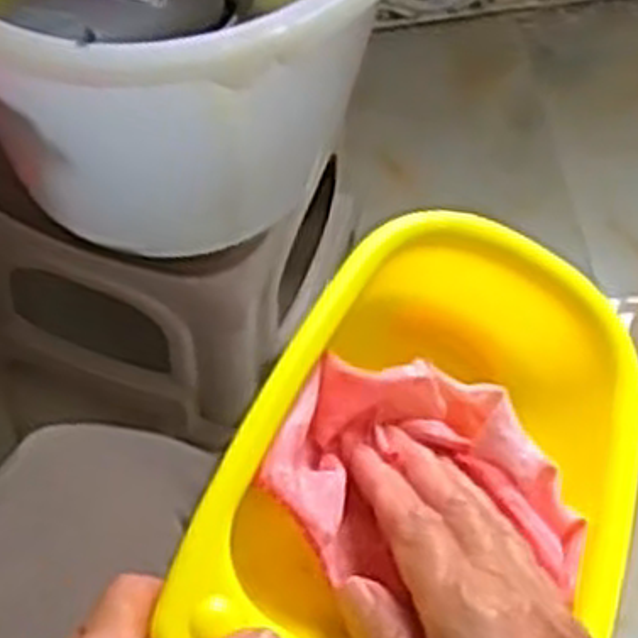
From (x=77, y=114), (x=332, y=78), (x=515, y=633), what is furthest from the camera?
(x=332, y=78)

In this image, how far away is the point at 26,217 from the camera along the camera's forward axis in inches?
33.38

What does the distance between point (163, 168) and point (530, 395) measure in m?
0.385

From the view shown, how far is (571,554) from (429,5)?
2.892 ft

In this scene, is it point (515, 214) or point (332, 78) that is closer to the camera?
point (332, 78)

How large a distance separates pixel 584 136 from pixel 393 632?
90.1cm

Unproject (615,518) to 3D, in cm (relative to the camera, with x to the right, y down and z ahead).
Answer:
(9.5, 6.5, 41.8)

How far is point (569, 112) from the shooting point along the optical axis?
1.201 m

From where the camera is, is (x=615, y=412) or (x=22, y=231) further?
(x=22, y=231)

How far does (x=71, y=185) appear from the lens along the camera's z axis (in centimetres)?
73.4

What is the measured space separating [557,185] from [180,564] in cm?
87.0

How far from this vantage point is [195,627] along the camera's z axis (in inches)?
13.81

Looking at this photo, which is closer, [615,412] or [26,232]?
[615,412]

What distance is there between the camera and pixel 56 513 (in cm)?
45.9

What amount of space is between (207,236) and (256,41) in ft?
0.841

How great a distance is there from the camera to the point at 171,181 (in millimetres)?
782

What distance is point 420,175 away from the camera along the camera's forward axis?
3.739 feet

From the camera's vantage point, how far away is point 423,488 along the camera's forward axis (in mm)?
396

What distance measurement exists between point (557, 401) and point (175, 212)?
0.412 metres

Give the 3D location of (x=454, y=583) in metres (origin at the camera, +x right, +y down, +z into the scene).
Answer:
(0.037, 0.073, 0.351)

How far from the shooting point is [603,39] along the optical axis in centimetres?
123.6

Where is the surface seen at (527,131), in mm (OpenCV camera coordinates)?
(190, -174, 1190)

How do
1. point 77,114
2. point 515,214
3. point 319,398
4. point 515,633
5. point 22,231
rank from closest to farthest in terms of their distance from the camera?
point 515,633
point 319,398
point 77,114
point 22,231
point 515,214
